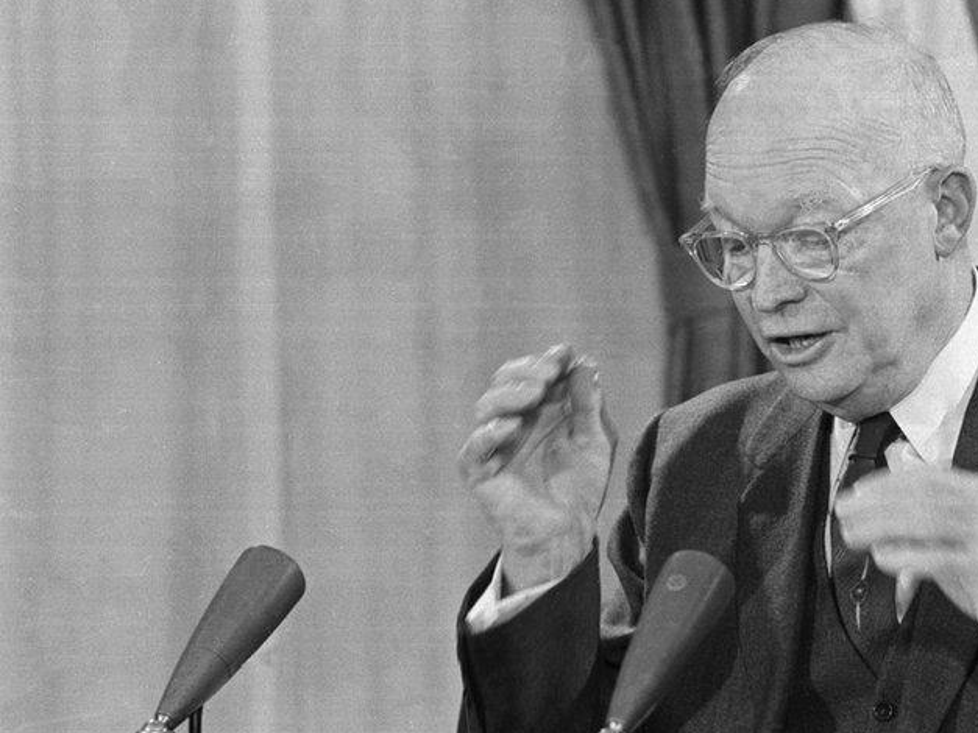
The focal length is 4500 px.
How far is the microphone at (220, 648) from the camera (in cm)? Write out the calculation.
Edges: (288, 553), (160, 723)
Physical size across the line of sight: about 15.0 cm
Size in the image = sqrt((288 - 160)^2 + (723 - 553)^2) = 213 px
Depth = focal length * physical size / size in the image = 4500 * 15.0 / 213 = 316.9 cm
